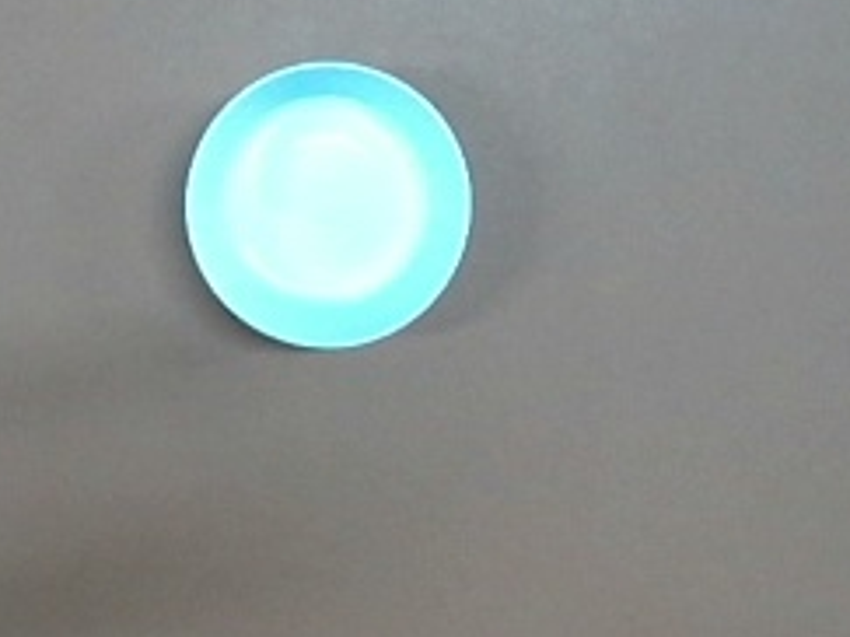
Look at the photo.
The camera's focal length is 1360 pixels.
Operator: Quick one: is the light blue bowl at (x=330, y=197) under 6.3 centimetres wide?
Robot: no
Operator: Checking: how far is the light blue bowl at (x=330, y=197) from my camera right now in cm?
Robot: 60.6
